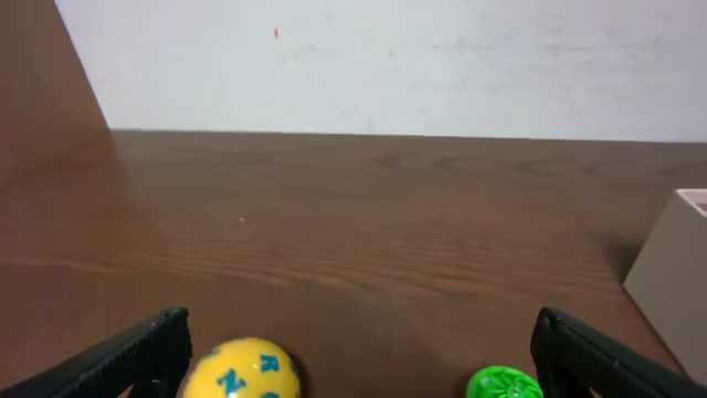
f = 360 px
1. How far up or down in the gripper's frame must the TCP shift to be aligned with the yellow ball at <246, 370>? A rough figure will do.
Down 10cm
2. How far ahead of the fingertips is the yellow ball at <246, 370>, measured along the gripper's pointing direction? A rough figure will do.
About 6cm
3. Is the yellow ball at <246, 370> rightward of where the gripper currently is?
No
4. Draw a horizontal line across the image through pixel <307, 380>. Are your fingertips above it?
Yes
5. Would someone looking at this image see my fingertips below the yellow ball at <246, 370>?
No
